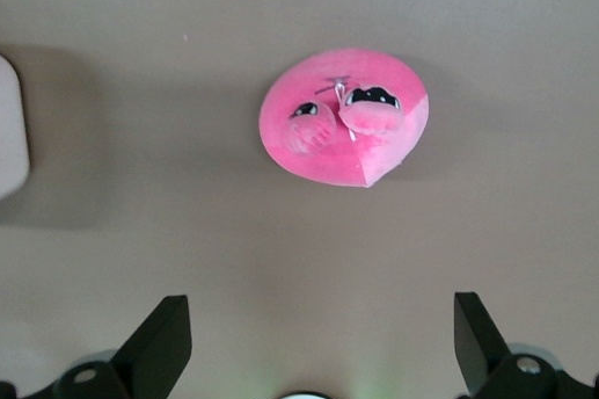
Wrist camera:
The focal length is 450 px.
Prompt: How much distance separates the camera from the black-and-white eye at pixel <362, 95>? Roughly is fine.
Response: It's about 16 inches away.

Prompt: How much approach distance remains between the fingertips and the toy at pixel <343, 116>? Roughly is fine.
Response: Looks like 9 inches.

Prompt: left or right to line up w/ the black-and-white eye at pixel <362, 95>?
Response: The answer is right.

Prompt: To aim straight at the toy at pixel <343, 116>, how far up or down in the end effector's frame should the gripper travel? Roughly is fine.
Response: Nudge it 2 inches up.

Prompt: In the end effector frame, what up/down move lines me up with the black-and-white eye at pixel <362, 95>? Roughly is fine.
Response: 3 inches up relative to the gripper axis.

